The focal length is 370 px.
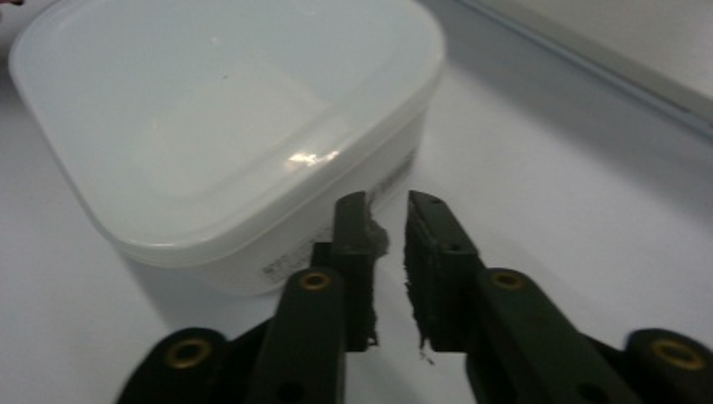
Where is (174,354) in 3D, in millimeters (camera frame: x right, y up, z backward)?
(-27, -23, -54)

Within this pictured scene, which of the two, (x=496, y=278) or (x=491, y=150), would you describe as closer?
(x=496, y=278)

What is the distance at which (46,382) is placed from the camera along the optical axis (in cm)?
13.3

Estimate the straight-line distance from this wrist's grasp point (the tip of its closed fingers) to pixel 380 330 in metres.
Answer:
0.045

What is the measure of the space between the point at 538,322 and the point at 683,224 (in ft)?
0.436

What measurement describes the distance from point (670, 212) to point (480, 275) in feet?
0.422

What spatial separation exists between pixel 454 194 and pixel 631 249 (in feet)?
0.228

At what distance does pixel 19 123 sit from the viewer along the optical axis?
193 mm

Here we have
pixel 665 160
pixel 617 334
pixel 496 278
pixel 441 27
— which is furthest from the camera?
pixel 441 27

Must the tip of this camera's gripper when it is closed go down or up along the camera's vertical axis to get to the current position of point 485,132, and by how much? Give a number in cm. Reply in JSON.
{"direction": "up", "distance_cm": 3.9}

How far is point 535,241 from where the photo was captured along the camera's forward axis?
0.473 feet

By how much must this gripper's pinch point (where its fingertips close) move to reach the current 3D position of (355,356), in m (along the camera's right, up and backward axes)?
(-0.009, -0.048, -0.018)

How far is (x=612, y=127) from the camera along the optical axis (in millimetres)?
166

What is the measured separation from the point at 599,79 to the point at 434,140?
90mm

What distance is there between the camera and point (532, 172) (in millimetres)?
158

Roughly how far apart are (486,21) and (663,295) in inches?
6.23

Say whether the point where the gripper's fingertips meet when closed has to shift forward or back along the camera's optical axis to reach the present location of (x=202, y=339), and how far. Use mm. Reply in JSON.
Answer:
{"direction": "back", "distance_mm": 55}

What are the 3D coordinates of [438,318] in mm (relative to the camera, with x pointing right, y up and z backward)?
(17, -24, -74)

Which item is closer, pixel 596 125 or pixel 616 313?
pixel 616 313

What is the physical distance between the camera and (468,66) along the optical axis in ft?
0.622

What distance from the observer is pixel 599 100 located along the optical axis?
0.570 feet

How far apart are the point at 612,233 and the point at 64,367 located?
0.708 feet

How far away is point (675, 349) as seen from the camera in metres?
0.054

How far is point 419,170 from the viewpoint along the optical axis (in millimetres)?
163

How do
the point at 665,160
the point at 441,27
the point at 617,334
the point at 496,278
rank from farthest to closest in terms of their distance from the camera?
the point at 441,27 > the point at 665,160 > the point at 617,334 > the point at 496,278

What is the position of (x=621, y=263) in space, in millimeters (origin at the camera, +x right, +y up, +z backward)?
(101, -24, -138)

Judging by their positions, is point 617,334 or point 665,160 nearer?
point 617,334
